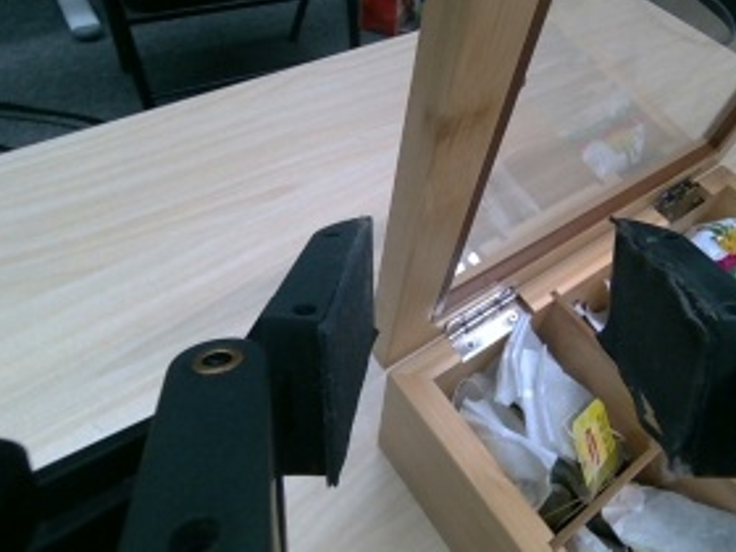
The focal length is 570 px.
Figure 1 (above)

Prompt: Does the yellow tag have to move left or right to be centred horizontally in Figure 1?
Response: left

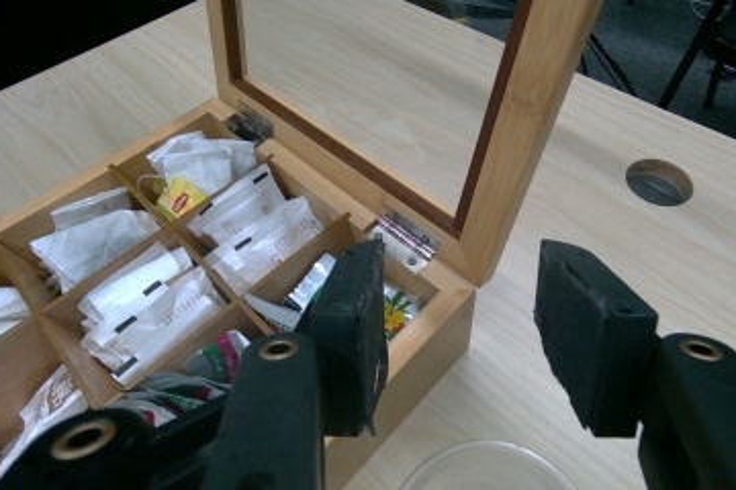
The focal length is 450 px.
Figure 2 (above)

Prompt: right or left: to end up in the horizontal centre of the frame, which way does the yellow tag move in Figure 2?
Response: right

